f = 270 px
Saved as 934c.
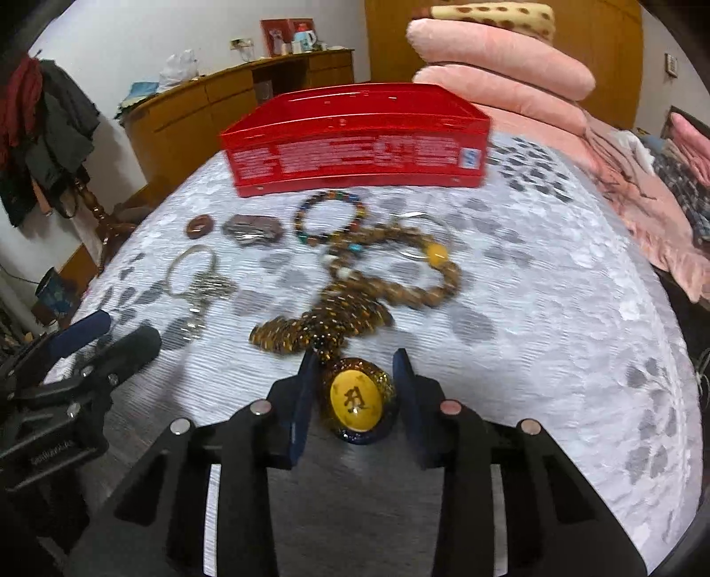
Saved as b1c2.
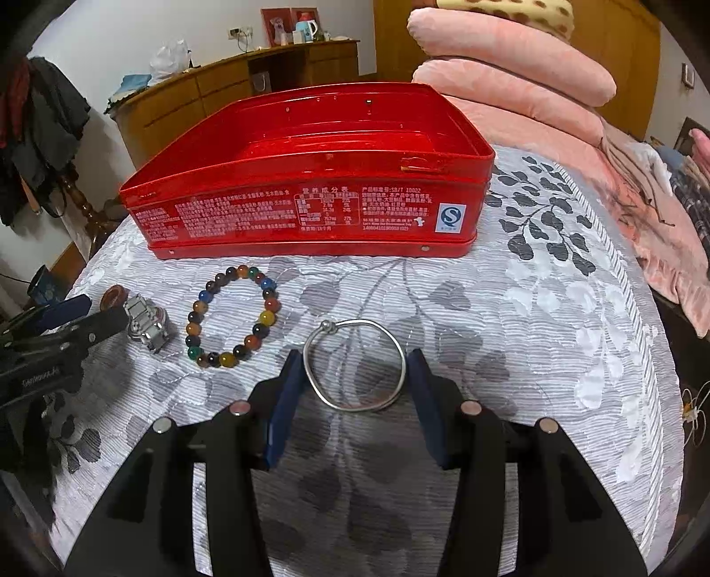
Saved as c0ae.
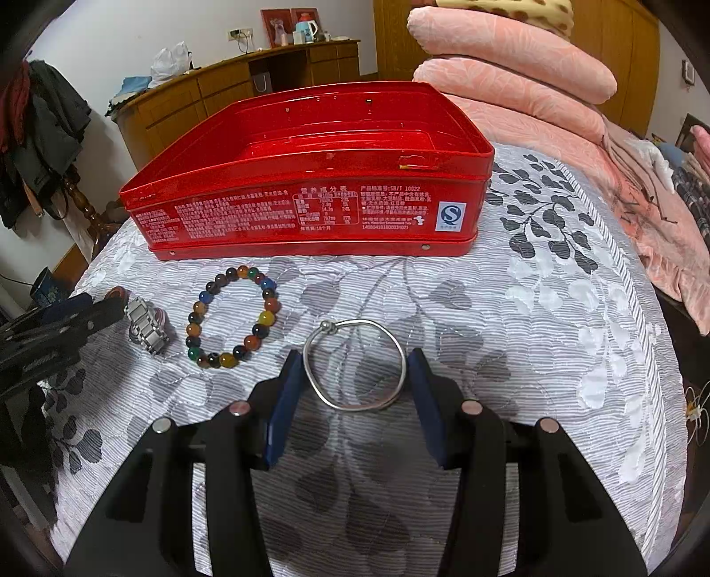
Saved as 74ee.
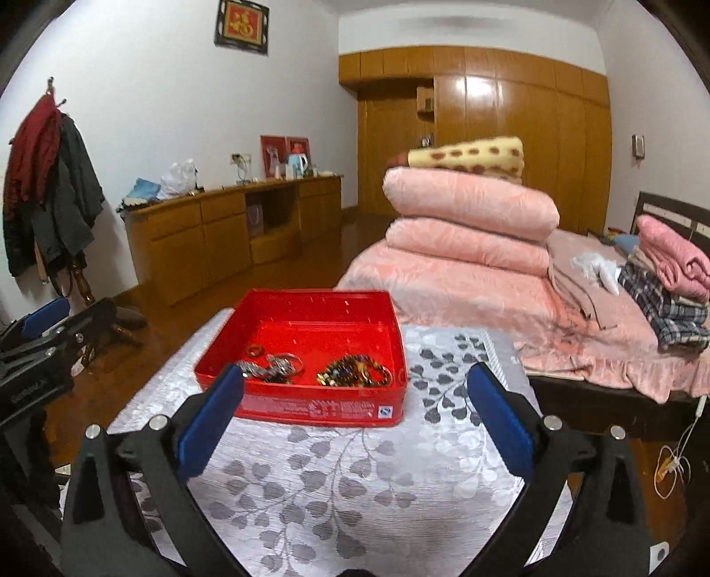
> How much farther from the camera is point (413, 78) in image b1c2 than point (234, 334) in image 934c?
51.6 cm
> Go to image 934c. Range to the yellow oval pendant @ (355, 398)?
About 9.4 cm
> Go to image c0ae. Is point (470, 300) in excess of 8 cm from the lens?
Yes
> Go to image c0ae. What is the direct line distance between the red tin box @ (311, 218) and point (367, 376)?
About 8.7 cm
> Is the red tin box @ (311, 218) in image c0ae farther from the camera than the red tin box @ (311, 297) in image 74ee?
No
